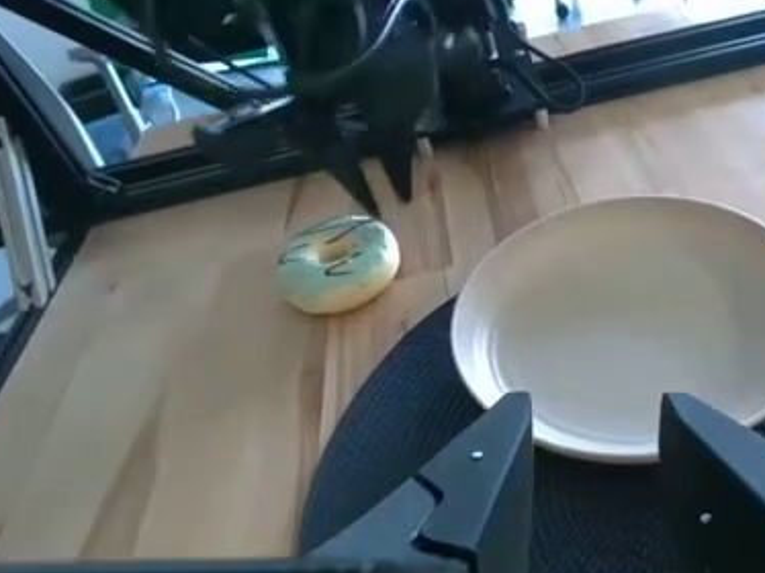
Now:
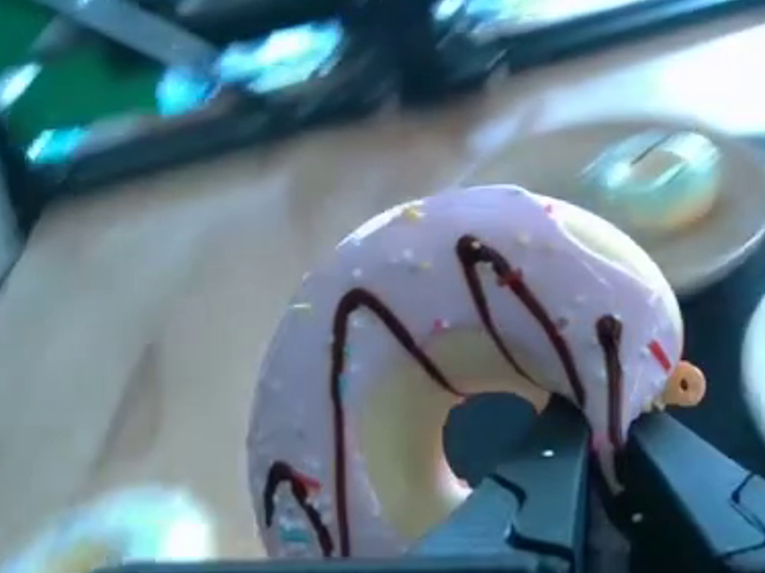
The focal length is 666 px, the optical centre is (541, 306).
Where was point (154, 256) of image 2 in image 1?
[177, 303]
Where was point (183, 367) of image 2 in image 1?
[177, 452]
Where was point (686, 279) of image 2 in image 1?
hidden
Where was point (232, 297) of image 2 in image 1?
[236, 371]
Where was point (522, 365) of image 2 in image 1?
moved
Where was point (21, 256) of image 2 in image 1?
[64, 281]
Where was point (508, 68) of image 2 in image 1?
[559, 102]
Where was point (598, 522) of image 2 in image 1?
on the gripper
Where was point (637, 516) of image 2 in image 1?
on the gripper
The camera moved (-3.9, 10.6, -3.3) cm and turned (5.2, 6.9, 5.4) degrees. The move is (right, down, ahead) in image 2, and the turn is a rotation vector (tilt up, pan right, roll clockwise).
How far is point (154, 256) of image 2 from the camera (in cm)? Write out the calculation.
In image 1: (177, 303)
Lens distortion: small
With the camera's turn undone = (177, 303) rotated by (-5.2, -6.9, -5.4) degrees = (67, 407)
Disparity in y = 407 - 256 = 151 px
Pixels from centre = 407 - 306 = 101 px
Depth = (focal length * move down - pixels from centre * move ahead) / disparity = (666 * 10.6 - 101 * (-3.3)) / 151 = (7059.6 - (-333.3)) / 151 = 7392.9 / 151 = 49.0 cm
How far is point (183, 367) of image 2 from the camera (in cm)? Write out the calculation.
In image 1: (177, 452)
Lens distortion: small
With the camera's turn undone = (177, 452) rotated by (-5.2, -6.9, -5.4) degrees = (73, 573)
Disparity in y = 573 - 367 = 206 px
Pixels from centre = 573 - 306 = 267 px
Depth = (focal length * move down - pixels from centre * move ahead) / disparity = (666 * 10.6 - 267 * (-3.3)) / 206 = (7059.6 - (-881.1)) / 206 = 7940.7 / 206 = 38.5 cm
